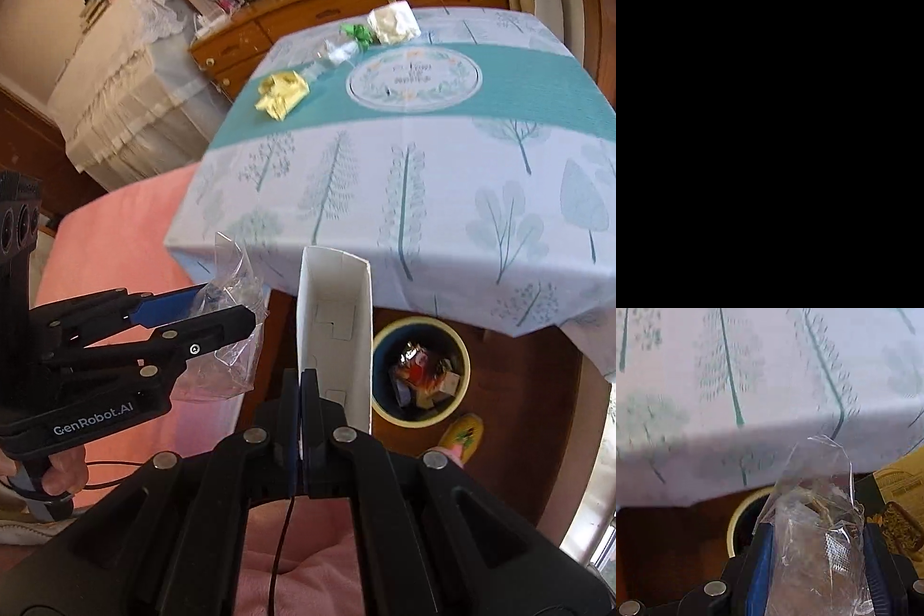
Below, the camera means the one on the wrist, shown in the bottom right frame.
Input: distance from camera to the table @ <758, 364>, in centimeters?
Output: 25.2 centimeters
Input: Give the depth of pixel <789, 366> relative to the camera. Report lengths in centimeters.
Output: 25.5 centimeters
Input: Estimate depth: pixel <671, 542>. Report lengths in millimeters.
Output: 823 millimeters
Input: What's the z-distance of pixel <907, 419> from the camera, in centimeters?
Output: 27.4 centimeters
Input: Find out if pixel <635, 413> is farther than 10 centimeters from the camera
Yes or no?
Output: Yes
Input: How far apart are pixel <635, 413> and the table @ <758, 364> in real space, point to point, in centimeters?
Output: 11.5 centimeters
